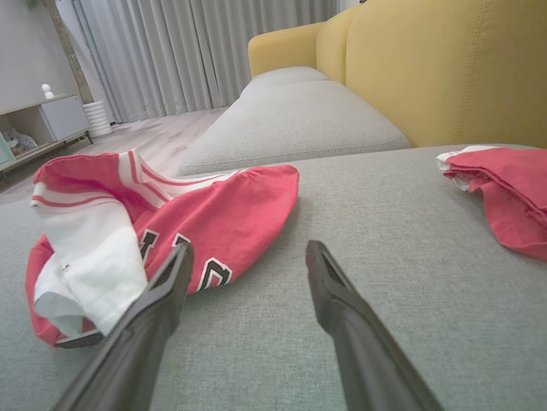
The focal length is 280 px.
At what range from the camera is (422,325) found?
180 millimetres

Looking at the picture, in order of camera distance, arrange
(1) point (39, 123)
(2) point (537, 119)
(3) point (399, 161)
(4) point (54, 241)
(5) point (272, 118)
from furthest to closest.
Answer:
(1) point (39, 123)
(5) point (272, 118)
(2) point (537, 119)
(3) point (399, 161)
(4) point (54, 241)

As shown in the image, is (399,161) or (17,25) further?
(17,25)

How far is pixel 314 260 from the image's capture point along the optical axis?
98mm

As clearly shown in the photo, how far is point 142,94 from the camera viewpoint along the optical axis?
11.909 ft

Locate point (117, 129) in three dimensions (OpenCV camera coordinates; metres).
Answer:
(-1.925, -0.939, 3.356)

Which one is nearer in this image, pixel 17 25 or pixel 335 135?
pixel 335 135

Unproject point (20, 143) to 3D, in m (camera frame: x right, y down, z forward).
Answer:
(-2.100, -0.526, 2.136)

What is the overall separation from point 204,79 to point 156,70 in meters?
0.61

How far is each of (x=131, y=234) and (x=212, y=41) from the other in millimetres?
3795

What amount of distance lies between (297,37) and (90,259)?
9.410ft

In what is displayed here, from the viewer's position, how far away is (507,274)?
0.21 m

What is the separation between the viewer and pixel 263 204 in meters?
0.26

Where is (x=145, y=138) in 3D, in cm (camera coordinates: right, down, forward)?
(-125.7, -65.7, 268.3)

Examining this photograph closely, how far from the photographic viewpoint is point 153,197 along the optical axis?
0.786ft

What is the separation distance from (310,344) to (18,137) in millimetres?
2978

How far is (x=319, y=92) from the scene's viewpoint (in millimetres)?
1111

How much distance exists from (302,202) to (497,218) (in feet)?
0.56

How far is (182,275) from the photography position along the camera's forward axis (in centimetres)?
8.9

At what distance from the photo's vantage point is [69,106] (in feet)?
8.23

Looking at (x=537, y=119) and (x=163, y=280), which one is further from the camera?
(x=537, y=119)

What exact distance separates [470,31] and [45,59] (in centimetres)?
364.5

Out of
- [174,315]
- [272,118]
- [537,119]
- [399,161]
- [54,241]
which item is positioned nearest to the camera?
[174,315]
